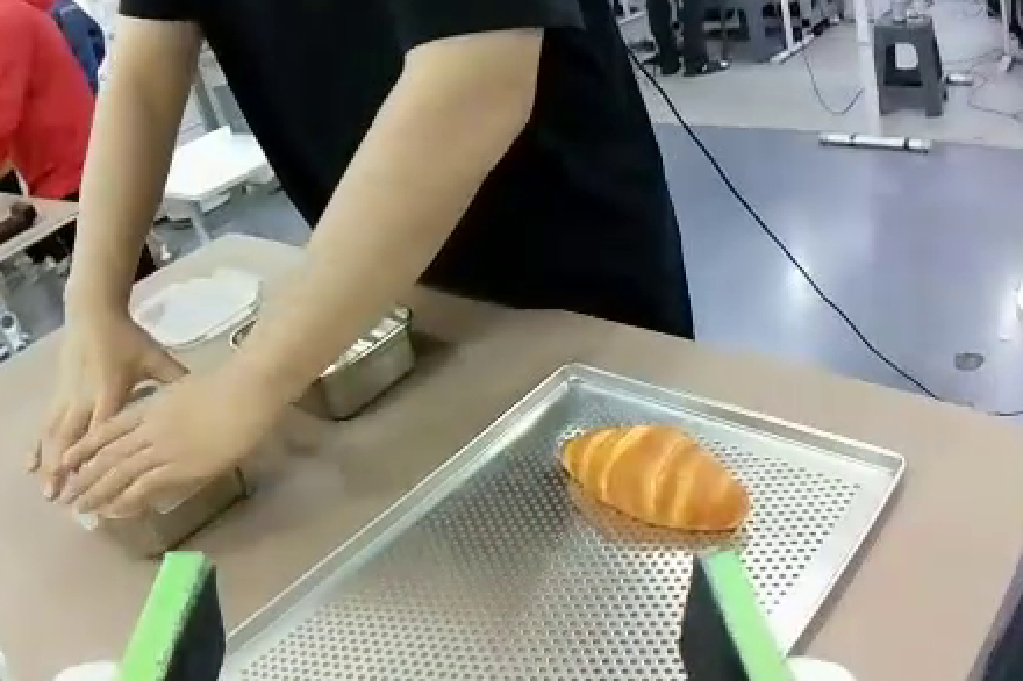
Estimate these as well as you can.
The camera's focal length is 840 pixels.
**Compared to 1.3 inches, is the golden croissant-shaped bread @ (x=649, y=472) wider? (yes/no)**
Yes

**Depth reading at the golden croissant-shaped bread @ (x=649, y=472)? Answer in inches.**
Looks like 20.6 inches.

